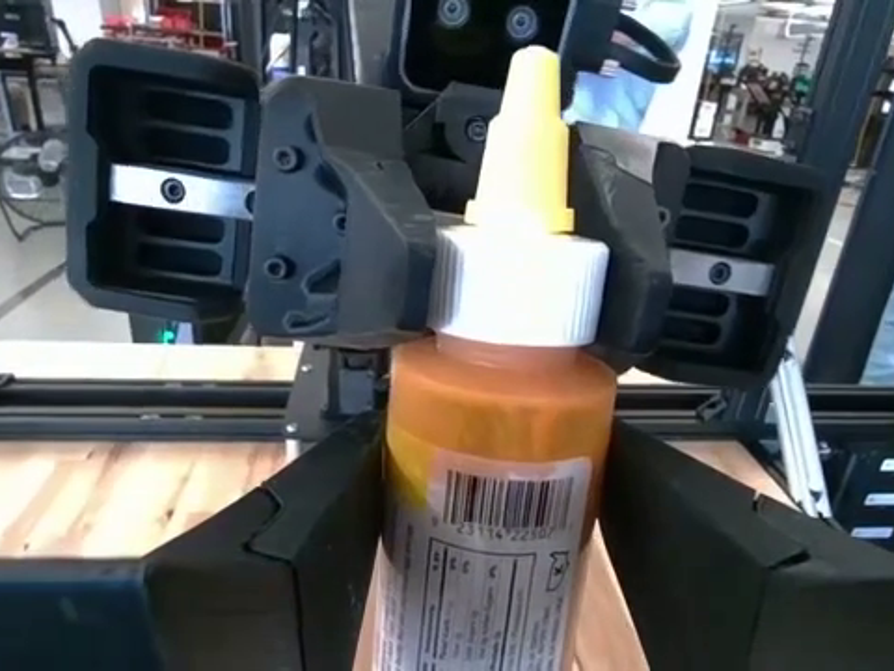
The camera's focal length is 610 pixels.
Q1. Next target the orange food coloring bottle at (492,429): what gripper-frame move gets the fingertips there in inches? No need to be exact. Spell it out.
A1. Left zero inches; up one inch; back one inch

